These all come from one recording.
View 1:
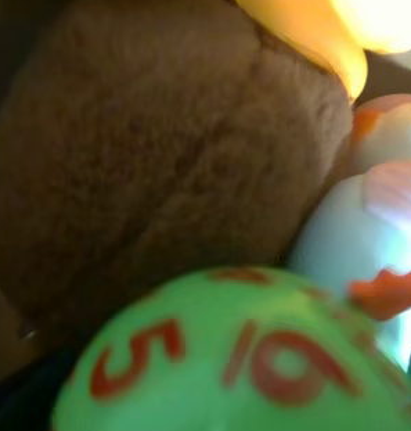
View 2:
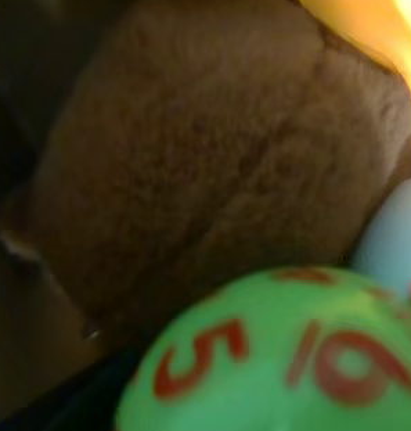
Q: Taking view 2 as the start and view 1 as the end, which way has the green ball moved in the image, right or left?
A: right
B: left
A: B
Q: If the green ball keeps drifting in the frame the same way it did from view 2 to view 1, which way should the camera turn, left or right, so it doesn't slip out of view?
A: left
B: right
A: A
